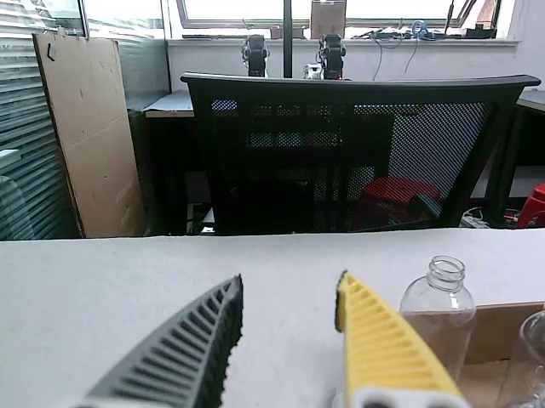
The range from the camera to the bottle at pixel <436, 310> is 214 mm.
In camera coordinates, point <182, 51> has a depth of 2053 mm.
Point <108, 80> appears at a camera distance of 1232 mm.
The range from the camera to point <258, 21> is 2167 mm.
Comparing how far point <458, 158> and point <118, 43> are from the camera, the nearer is point <458, 158>.
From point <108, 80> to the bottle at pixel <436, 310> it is 1277 mm.
